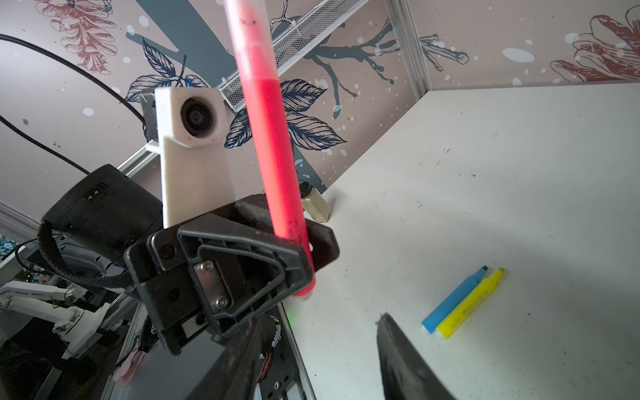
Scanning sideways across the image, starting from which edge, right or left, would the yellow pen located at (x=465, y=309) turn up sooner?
right
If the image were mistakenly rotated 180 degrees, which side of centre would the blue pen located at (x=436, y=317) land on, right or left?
left
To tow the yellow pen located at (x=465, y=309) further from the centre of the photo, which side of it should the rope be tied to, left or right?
right
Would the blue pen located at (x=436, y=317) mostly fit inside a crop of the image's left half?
no
